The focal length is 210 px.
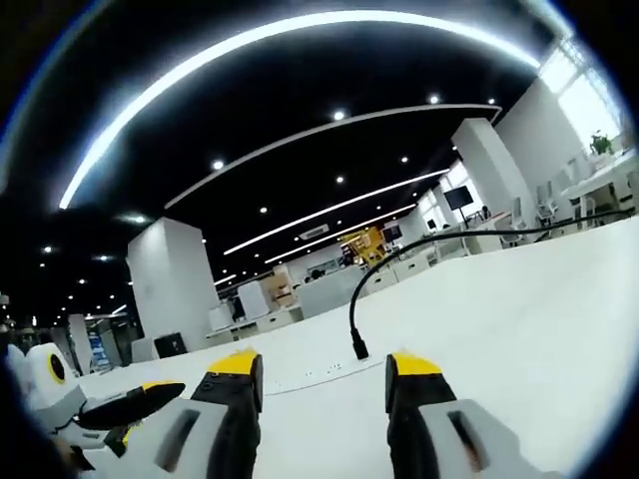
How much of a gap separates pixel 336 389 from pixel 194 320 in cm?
290.7

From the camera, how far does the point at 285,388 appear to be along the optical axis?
0.27 meters

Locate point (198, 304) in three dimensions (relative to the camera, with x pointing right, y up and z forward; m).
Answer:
(-1.817, -0.743, 2.625)

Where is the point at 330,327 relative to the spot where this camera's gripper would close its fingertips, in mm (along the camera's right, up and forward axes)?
(12, -162, 467)

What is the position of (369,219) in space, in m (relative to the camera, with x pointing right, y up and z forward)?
(1.094, 0.815, 4.818)

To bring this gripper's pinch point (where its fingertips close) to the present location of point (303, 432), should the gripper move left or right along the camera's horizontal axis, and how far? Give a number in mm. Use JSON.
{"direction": "left", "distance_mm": 31}

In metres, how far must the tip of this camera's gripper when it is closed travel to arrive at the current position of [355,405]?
0.11

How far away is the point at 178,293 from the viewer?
2275mm

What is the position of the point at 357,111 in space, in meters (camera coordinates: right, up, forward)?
(0.492, 2.021, 2.464)

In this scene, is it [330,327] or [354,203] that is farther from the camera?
[354,203]

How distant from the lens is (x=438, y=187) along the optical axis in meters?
4.82

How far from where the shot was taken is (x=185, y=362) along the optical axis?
2.201 feet

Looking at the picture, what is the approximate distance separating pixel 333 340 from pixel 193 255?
3.26 metres

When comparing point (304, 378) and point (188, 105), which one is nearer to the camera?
point (304, 378)

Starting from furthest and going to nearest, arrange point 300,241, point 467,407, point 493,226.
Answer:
point 300,241 > point 493,226 > point 467,407

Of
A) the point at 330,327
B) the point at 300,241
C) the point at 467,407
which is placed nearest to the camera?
the point at 467,407

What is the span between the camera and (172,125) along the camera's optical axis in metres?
1.53

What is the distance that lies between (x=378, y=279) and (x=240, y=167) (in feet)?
8.55

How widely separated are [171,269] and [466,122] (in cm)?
535.0

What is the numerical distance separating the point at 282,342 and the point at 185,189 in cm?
308.3

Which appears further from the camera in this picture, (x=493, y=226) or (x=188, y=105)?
(x=493, y=226)

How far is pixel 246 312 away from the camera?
7.291 ft

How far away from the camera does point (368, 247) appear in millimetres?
2464

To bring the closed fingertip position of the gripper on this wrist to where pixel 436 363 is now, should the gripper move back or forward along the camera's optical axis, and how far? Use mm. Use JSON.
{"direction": "forward", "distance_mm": 57}

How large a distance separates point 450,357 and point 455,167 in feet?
20.32

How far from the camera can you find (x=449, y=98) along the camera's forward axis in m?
2.30

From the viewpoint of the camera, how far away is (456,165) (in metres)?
4.58
